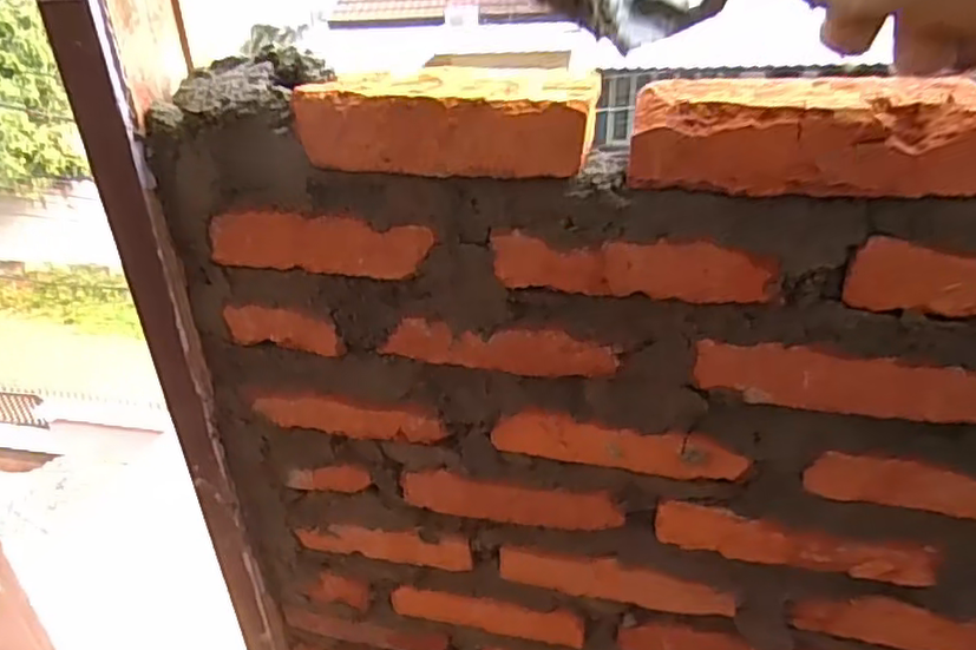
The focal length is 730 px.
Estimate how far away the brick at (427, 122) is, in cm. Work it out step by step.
Opposite edges: (294, 122), (595, 122)
True size ~ 20.1 cm
Apparent size = 595 - 294 = 301 px
Distance from the camera = focal length * true size / apparent size = 730 * 20.1 / 301 = 48.7 cm
